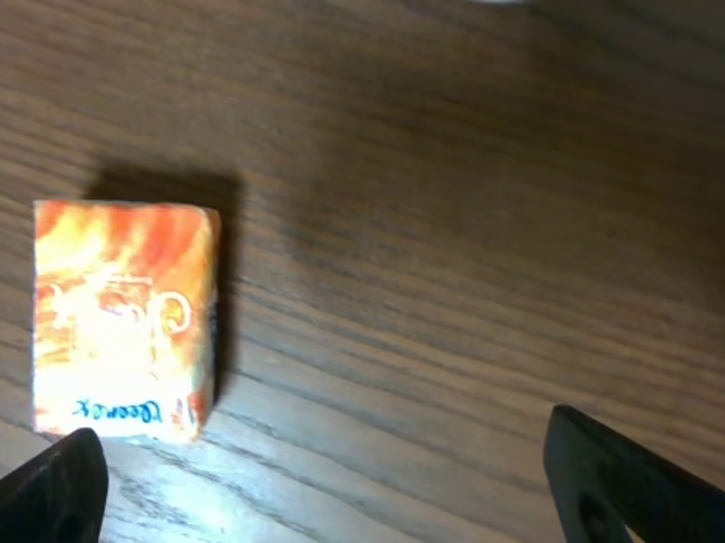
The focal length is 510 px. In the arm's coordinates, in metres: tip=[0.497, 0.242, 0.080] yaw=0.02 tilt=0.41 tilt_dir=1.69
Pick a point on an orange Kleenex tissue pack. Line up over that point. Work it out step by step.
Orange Kleenex tissue pack: pixel (123, 251)
Spot straight below the gripper: (323, 374)
Gap right in the image ≈ -0.057 m
Gap up in the image ≈ 0.041 m
Image right, in the arm's axes = (cos(yaw), sin(yaw)) = (cos(0.02), sin(0.02)) = (1.000, 0.020)
Image up, in the arm's axes = (-sin(yaw), cos(yaw)) = (-0.020, 1.000)
Move = gap right × image right + gap up × image up = -0.057 × (1.000, 0.020) + 0.041 × (-0.020, 1.000) = (-0.058, 0.040) m
Target = tip + move = (0.497, 0.242) + (-0.058, 0.040) = (0.439, 0.282) m
Length of the move = √((-0.058)² + 0.040²) = 0.070 m
Lined up before the move (within 0.02 m)? 0.070 ≥ 0.02, so no
